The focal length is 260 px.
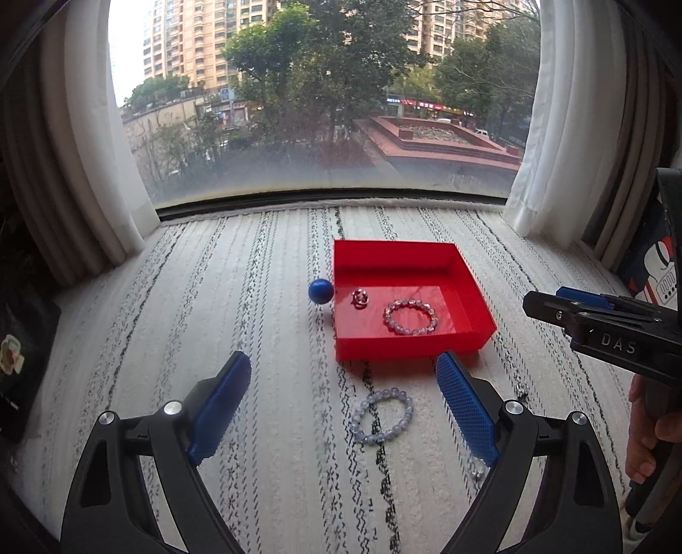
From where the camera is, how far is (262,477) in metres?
0.203

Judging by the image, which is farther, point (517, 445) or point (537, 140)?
point (537, 140)

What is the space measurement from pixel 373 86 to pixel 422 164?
224 mm

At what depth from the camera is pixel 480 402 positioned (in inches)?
2.90

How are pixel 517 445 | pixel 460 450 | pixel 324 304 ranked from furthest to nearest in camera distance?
1. pixel 324 304
2. pixel 460 450
3. pixel 517 445

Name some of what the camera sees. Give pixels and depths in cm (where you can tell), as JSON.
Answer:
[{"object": "blue ball", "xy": [321, 291], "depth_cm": 33.4}, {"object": "red tray", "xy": [478, 341], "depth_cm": 29.4}, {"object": "pale blue bead bracelet", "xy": [382, 416]}, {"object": "small ring", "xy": [360, 297]}, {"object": "pink bead bracelet", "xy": [410, 316]}]

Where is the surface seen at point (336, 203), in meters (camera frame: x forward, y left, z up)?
(0.573, 0.008, 0.181)

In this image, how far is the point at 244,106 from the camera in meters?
0.439

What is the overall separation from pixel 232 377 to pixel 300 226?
456 mm

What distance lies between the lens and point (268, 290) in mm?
393

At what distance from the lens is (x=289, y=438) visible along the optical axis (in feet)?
0.780

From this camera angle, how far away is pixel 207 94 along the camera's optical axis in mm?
401

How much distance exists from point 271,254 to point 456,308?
32.4 cm

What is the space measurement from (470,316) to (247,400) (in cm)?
32.0

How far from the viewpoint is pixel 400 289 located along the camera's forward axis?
0.398 meters

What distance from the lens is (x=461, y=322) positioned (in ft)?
1.152

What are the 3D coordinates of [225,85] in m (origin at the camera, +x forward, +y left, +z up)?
(0.396, 0.242, 0.416)

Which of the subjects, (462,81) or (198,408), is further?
(462,81)
